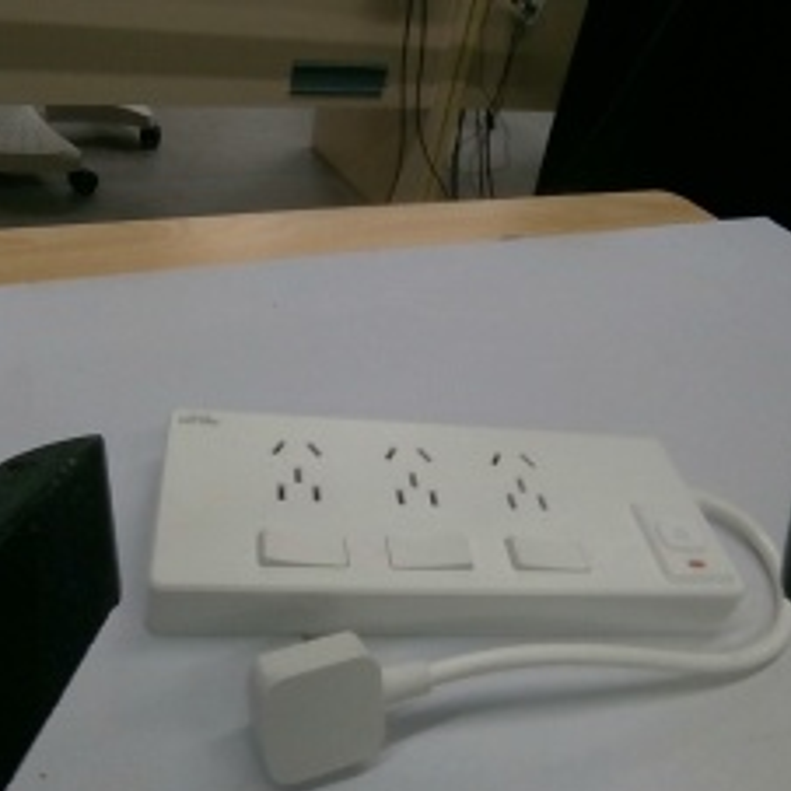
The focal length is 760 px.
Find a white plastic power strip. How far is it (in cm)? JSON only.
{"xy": [362, 526], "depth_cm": 26.4}
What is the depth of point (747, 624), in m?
0.293
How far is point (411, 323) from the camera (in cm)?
42.1
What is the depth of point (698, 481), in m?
0.358
